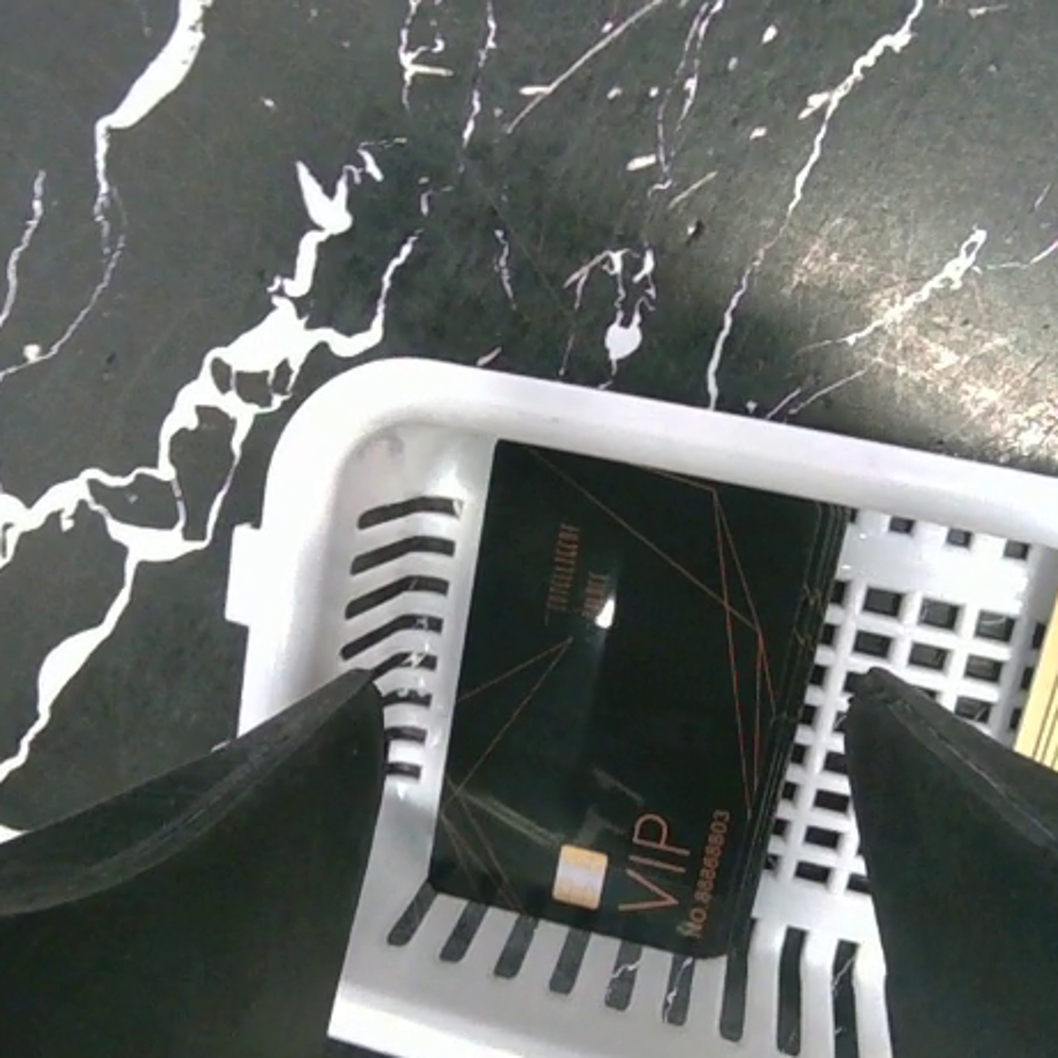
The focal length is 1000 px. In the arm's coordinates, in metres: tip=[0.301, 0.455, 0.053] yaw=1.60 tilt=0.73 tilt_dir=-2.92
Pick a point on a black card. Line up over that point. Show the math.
Black card: pixel (654, 576)
Where the gripper would land: (630, 660)
Gap right in the picture ≈ 0.004 m
Gap up in the picture ≈ 0.015 m
Picture right, in the arm's axes = (cos(yaw), sin(yaw)) = (cos(1.60), sin(1.60)) = (-0.029, 1.000)
Picture up, in the arm's axes = (-sin(yaw), cos(yaw)) = (-1.000, -0.029)
Move = gap right × picture right + gap up × picture up = 0.004 × (-0.029, 1.000) + 0.015 × (-1.000, -0.029) = (-0.015, 0.004) m
Target = tip + move = (0.301, 0.455) + (-0.015, 0.004) = (0.286, 0.459) m
Distance to move = √((-0.015)² + 0.004²) = 0.016 m
Lined up already (within 0.02 m)? 0.016 < 0.02, so yes
